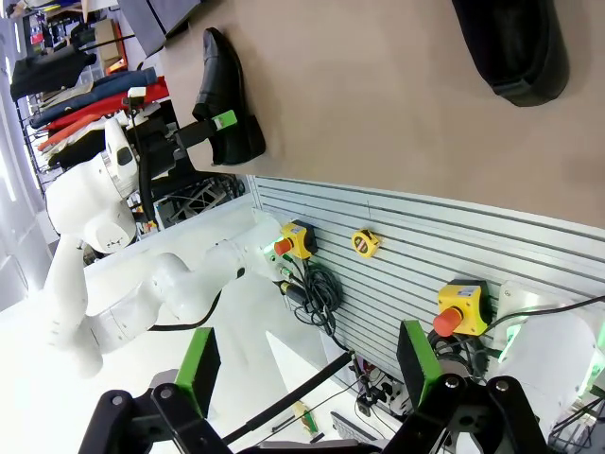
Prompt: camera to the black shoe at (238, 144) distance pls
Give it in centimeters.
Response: about 59.4 centimeters

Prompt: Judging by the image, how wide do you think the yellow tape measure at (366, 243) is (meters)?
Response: about 0.060 meters

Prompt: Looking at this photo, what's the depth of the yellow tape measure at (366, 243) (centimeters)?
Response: about 71.0 centimeters

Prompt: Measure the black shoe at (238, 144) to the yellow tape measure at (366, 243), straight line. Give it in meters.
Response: about 0.328 meters

